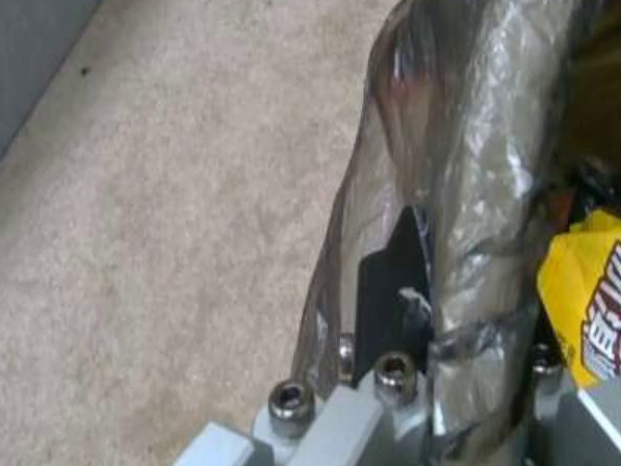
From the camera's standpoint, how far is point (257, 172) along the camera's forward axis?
55.1 cm

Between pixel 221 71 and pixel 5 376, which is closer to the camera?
pixel 5 376

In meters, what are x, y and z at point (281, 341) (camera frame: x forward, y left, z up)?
(0.454, 0.025, -0.072)

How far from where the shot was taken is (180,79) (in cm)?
63.7

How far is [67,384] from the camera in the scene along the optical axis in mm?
467

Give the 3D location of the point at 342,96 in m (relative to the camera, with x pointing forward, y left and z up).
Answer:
(0.588, -0.038, 0.118)

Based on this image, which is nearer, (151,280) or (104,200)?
(151,280)

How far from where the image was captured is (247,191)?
21.26 inches

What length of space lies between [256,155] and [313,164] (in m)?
0.06

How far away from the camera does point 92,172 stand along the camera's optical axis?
0.58 metres

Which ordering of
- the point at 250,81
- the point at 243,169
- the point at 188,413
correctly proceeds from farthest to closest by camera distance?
the point at 250,81
the point at 243,169
the point at 188,413

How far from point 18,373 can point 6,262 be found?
0.338 ft

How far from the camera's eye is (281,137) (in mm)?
571

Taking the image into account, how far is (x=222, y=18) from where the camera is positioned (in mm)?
686

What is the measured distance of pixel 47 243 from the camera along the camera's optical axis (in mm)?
544

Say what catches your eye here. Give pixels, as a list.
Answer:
- dark bag liner [483,143]

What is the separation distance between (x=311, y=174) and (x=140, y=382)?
0.731 ft

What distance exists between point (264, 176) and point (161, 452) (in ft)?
0.75
